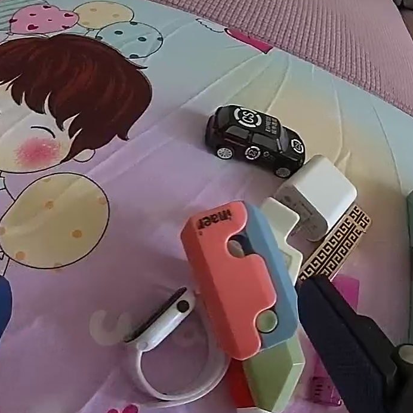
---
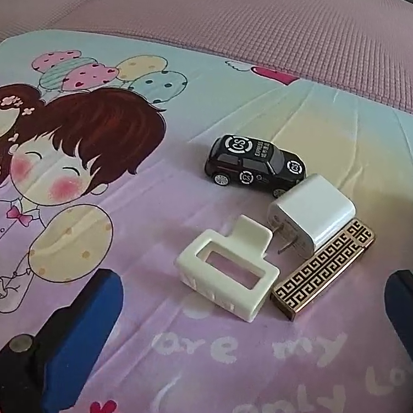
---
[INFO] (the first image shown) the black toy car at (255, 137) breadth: 34 mm
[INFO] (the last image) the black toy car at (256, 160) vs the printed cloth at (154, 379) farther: the black toy car
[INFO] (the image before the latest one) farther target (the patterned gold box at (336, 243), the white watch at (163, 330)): the patterned gold box
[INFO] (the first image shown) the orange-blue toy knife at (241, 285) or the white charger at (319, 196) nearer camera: the orange-blue toy knife
